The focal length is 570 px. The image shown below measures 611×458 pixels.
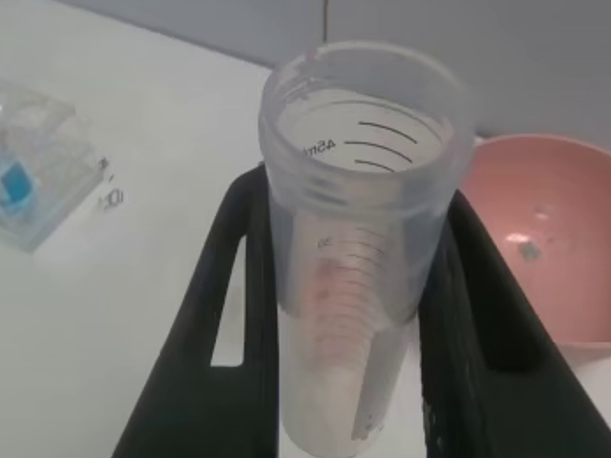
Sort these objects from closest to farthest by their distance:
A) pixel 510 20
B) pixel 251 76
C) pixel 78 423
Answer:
pixel 78 423
pixel 510 20
pixel 251 76

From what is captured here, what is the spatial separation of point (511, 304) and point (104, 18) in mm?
594

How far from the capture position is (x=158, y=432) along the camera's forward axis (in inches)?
2.79

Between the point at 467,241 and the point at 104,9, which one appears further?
the point at 104,9

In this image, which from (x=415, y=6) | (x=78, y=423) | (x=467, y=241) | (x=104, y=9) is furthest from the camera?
(x=104, y=9)

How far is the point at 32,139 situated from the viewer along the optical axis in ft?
1.276

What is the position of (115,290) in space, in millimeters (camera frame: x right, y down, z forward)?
(-129, 41, 384)

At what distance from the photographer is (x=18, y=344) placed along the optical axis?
0.360 meters

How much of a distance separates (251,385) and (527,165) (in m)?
0.345

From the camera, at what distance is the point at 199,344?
84mm

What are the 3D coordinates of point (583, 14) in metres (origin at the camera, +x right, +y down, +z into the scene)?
(0.179, -0.138, 0.365)

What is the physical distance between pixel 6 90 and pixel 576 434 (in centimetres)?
55.3

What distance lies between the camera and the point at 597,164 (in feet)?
1.194

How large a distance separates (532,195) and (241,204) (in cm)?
32.4

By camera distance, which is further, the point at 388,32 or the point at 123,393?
the point at 388,32

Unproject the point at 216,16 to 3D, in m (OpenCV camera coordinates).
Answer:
(-0.081, -0.194, 0.514)

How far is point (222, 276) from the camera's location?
9.7 cm

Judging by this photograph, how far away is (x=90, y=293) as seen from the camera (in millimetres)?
383

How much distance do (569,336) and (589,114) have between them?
0.544ft

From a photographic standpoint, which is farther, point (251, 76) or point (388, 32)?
point (251, 76)

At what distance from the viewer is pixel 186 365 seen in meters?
0.080

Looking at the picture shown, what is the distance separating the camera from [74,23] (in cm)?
57.7

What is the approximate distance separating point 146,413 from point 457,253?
0.058m
